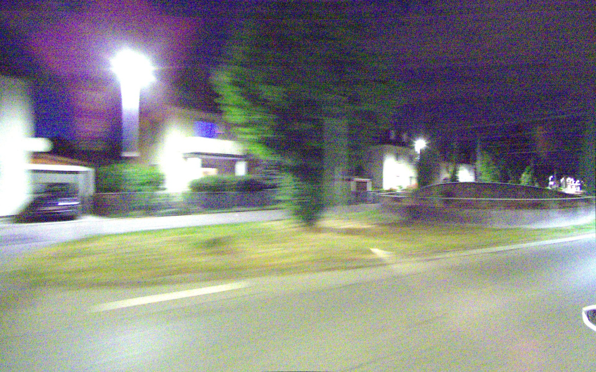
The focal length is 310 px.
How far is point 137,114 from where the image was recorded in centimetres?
2150

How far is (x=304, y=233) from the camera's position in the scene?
7681 millimetres

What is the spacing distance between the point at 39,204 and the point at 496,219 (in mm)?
16037

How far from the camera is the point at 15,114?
13.5m

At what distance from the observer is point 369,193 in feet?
90.2

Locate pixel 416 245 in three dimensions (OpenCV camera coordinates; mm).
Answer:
(2414, 1151, 6345)

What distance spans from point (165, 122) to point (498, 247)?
17.7 metres

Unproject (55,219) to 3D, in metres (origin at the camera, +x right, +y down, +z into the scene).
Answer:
(-9.05, 1.09, 11.29)

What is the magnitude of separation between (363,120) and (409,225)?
342 centimetres

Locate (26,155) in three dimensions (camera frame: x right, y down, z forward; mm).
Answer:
(-12790, -1470, 14256)

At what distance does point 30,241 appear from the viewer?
733 centimetres

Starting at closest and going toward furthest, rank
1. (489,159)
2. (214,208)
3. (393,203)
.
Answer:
(393,203) < (214,208) < (489,159)

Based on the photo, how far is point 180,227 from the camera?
27.5 ft

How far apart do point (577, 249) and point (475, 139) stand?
996 inches

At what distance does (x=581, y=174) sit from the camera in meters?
19.0

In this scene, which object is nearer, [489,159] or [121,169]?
[121,169]

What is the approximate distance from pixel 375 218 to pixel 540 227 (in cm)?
483

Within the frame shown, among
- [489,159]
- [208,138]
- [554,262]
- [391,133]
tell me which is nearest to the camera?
[554,262]

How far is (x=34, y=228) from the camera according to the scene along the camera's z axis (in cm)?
928

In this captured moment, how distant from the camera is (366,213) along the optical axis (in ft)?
42.5

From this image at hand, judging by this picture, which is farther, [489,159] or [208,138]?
[489,159]

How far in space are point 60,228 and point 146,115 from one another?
1323cm

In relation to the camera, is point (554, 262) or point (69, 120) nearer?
point (554, 262)
